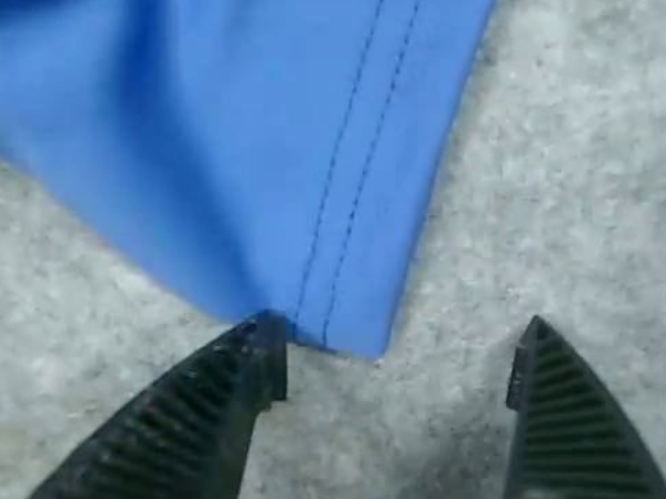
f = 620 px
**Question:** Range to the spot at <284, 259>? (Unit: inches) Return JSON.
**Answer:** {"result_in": 5}

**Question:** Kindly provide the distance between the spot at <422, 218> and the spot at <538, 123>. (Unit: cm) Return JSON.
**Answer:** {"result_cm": 3}

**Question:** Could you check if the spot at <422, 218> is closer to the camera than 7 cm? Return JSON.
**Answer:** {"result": false}

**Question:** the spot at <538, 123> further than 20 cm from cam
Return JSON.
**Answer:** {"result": false}

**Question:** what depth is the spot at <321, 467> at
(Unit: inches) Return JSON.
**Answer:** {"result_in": 5}

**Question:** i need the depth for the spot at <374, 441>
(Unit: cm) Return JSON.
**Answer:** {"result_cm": 12}

